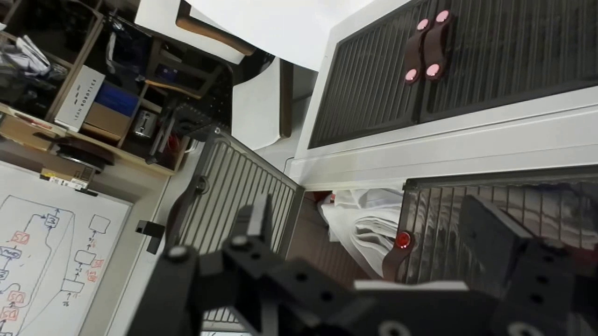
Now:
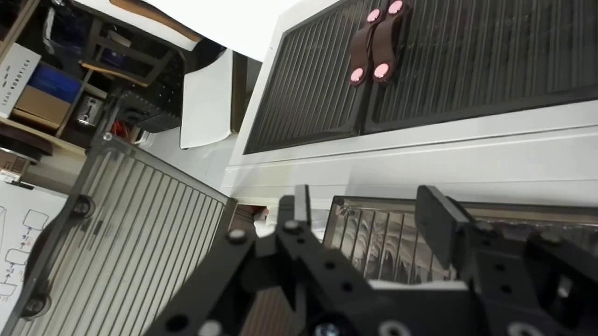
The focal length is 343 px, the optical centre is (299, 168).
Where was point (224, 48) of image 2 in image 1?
[268, 61]
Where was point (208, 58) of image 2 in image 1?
[252, 70]
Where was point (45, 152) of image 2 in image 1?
[108, 162]
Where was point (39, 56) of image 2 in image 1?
[103, 75]
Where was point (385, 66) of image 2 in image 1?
[436, 66]
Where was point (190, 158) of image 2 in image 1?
hidden
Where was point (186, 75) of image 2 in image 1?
[234, 87]
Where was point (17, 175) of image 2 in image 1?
[86, 183]
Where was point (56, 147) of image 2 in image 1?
[117, 157]
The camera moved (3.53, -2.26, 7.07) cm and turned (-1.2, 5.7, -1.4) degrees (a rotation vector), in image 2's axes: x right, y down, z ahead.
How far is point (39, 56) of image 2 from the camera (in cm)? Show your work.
Same point in image 1: (103, 75)
Lens distortion: small
With the camera's turn undone = (103, 75) rotated by (1.2, -5.7, 1.4) degrees = (56, 55)
Parallax in x = 56 - 39 = 17 px
Pixels from centre = 56 - 299 = -243 px
Depth = (focal length * move right - pixels from centre * move ahead) / parallax = (343 * 3.53 - (-243) * 7.07) / 17 = (1210.79 - (-1718.01)) / 17 = 2928.8 / 17 = 172.3 cm
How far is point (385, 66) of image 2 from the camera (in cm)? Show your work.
Same point in image 1: (436, 66)
Lens distortion: small
With the camera's turn undone = (436, 66) rotated by (1.2, -5.7, 1.4) degrees = (401, 65)
Parallax in x = 401 - 385 = 16 px
Pixels from centre = 401 - 299 = 102 px
Depth = (focal length * move right - pixels from centre * move ahead) / parallax = (343 * 3.53 - 102 * 7.07) / 16 = (1210.79 - 721.14) / 16 = 489.65 / 16 = 30.6 cm
